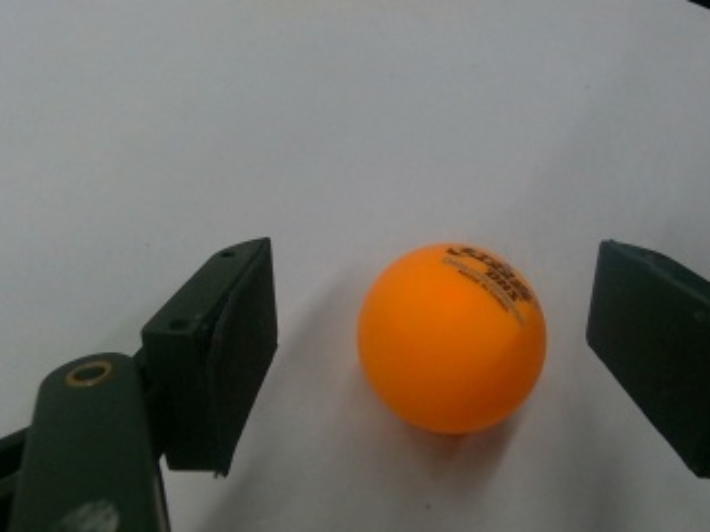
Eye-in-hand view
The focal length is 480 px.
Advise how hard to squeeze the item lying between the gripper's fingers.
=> Gently, to avoid crushing it.
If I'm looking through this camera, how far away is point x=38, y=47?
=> 17.3 centimetres
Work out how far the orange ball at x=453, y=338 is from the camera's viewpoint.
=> 8.6 centimetres
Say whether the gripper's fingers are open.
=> Yes, they are open.
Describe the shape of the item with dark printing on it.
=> It is round, like a sphere.
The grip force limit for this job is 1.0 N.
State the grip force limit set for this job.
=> 1.0 N
